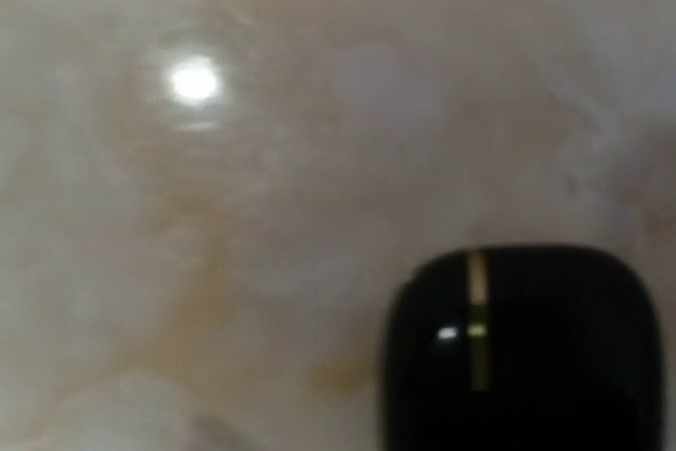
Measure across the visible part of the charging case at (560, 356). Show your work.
Real span ≈ 4.4 cm
Edges: (383, 356), (662, 356)
Span in the image = 662 - 383 = 279 px
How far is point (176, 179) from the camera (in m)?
0.132
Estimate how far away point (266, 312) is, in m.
0.129
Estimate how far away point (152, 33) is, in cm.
13.4
